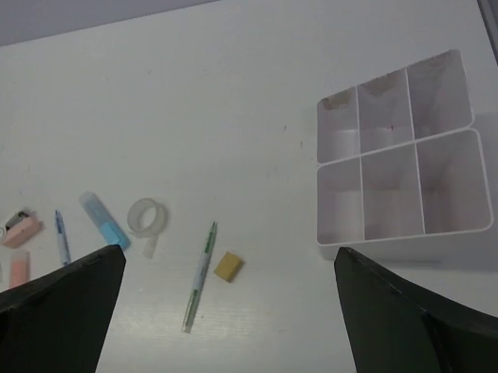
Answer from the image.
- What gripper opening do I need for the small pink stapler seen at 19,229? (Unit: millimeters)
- 41 millimeters
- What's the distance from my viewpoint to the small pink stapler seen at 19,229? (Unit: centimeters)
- 55.2 centimeters
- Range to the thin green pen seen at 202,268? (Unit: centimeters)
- 48.1 centimeters
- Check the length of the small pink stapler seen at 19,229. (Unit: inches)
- 2.5 inches
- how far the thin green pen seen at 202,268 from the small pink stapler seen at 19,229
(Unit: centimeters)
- 29.4 centimeters
